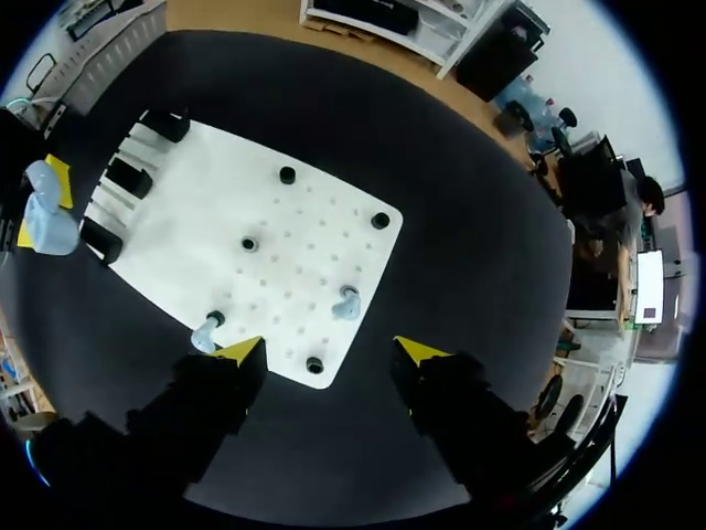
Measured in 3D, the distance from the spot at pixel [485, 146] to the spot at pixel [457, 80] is 178.8 centimeters.
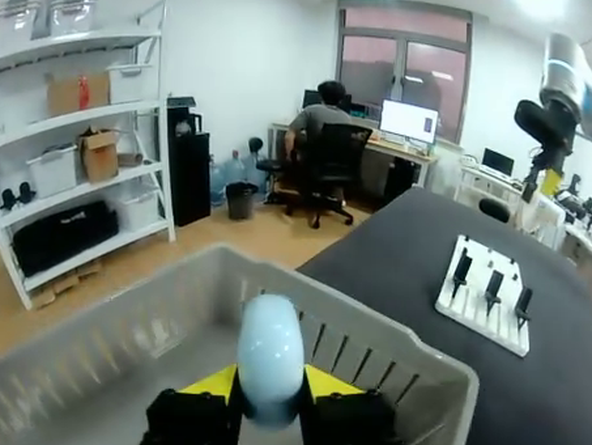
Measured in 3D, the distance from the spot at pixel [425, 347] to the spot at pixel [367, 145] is 233.9 centimeters.
